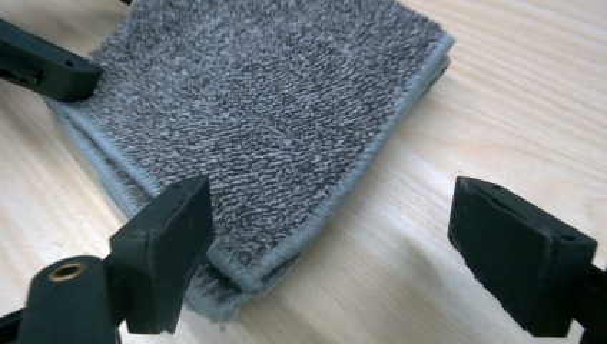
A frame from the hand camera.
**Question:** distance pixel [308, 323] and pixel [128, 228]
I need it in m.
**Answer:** 0.068 m

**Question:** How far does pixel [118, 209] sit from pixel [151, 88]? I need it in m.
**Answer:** 0.052 m

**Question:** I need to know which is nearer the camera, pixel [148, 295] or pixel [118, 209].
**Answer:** pixel [148, 295]

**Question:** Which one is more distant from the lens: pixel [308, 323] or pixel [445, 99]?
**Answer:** pixel [445, 99]

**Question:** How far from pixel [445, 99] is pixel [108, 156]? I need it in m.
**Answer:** 0.149 m

